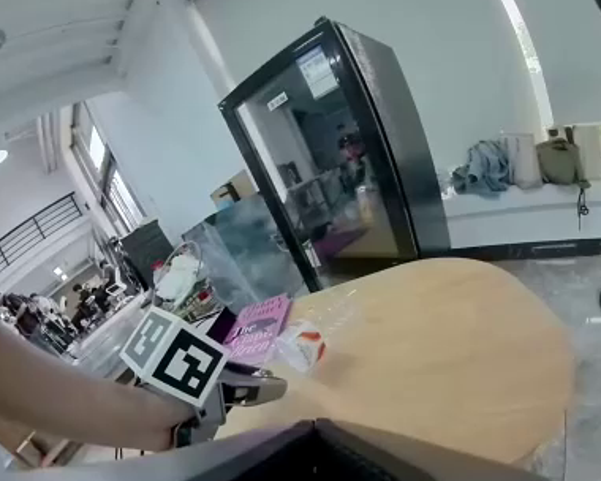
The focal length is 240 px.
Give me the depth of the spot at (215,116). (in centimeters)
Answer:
around 177.8 centimeters
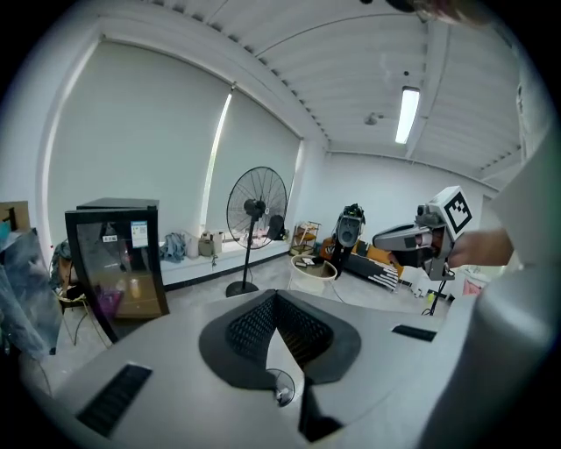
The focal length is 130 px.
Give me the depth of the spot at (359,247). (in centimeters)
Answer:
around 288.2 centimeters
